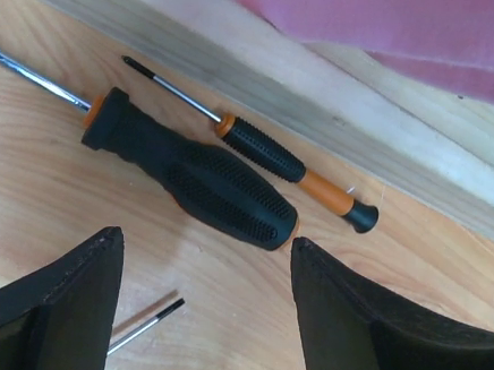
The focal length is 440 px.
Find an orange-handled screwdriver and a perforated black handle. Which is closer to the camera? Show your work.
Orange-handled screwdriver: at (249, 140), depth ≈ 19.0 cm
Perforated black handle: at (214, 186), depth ≈ 16.9 cm
Depths: 16.9 < 19.0
Closer: perforated black handle
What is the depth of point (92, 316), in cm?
11.3
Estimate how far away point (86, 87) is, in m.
0.174
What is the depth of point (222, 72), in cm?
16.0
